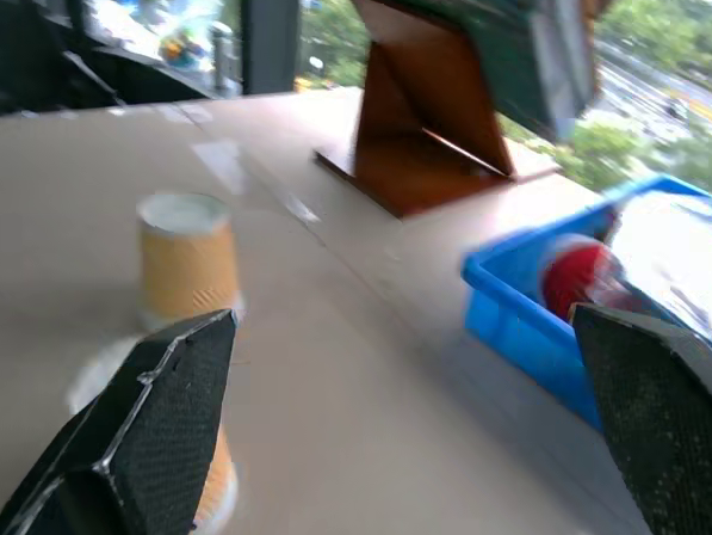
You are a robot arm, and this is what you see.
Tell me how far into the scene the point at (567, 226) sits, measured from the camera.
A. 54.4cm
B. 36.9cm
B
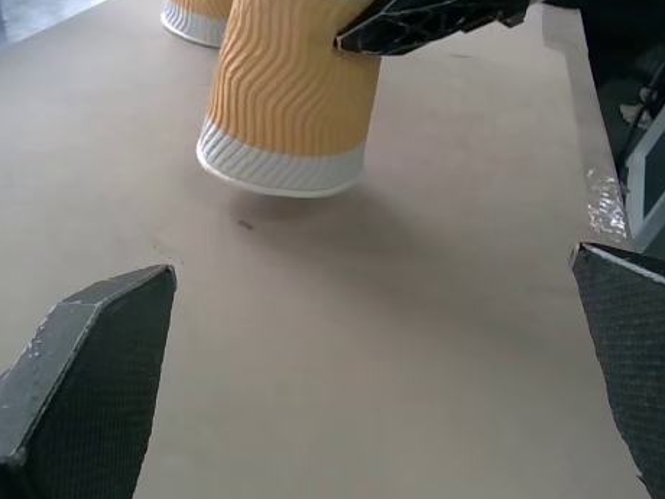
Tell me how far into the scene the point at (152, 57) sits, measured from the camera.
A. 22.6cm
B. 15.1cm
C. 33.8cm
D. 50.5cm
C
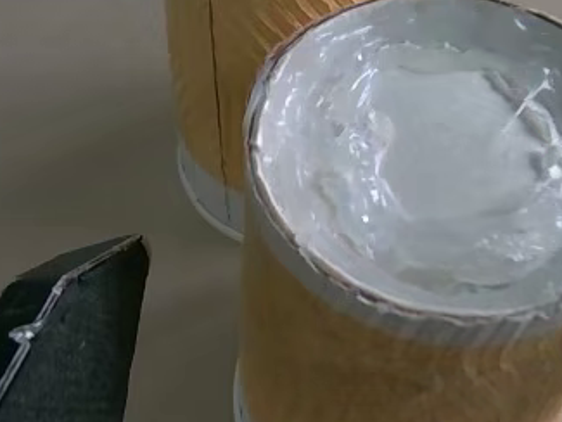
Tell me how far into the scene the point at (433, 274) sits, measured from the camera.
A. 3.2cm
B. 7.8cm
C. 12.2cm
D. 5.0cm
B
